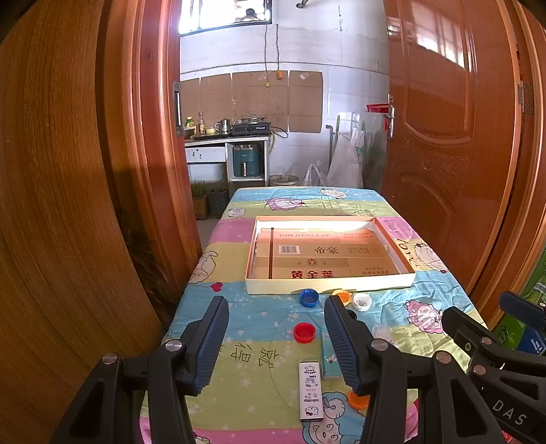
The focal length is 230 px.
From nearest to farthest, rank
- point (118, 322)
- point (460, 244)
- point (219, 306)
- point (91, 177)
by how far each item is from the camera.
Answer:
1. point (219, 306)
2. point (91, 177)
3. point (118, 322)
4. point (460, 244)

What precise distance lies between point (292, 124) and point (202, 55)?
1.246 m

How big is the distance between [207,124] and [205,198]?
2.652ft

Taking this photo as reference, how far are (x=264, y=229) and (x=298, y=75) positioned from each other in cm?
204.0

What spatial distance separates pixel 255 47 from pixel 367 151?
1.521 meters

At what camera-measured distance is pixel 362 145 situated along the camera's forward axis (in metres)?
1.590

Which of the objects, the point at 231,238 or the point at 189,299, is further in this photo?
the point at 231,238

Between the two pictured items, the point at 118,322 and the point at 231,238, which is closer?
the point at 118,322

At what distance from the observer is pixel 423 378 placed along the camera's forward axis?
54mm

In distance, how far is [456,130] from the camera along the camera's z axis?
1.856 feet

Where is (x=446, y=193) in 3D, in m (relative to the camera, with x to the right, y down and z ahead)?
(0.646, -0.121, 0.671)

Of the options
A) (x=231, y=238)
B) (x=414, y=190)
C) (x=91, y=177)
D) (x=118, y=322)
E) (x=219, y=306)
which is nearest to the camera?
(x=219, y=306)

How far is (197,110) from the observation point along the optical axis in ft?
6.880

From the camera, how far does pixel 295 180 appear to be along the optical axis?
7.170ft

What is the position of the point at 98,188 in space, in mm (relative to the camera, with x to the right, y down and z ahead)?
(-186, -40, 190)

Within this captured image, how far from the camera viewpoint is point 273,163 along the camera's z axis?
2279 mm

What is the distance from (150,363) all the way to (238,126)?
6.100ft

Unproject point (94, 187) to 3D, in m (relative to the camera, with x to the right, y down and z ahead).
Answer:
(-0.188, -0.041, 0.184)

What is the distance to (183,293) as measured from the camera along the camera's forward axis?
37.2cm

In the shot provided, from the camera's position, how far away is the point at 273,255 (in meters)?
0.443

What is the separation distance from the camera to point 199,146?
1.765 m

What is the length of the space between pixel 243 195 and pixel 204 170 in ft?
5.106

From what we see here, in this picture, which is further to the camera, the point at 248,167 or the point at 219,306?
the point at 248,167
